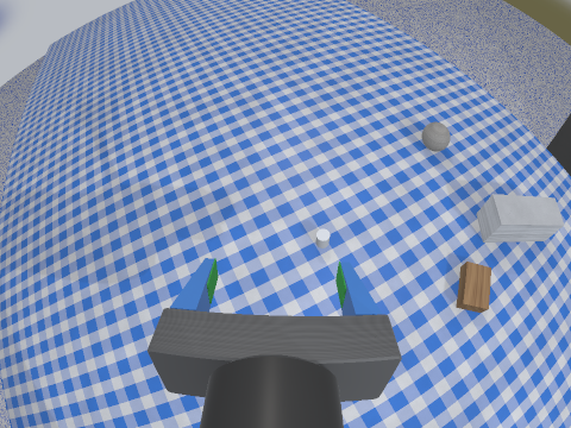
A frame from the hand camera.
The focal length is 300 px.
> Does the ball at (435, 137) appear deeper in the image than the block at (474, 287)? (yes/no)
yes
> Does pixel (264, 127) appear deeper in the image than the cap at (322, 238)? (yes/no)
yes
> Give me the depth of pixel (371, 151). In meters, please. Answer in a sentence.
Measured from the camera, pixel (371, 151) is 0.376 m away.
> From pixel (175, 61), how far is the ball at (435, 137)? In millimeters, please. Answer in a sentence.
A straight line from pixel (175, 61) to the ball at (435, 137) would be 515 mm long.
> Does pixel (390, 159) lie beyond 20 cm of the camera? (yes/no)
yes
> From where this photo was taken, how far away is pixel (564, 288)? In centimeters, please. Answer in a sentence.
The distance between the lens and pixel (564, 288) is 25.6 cm.
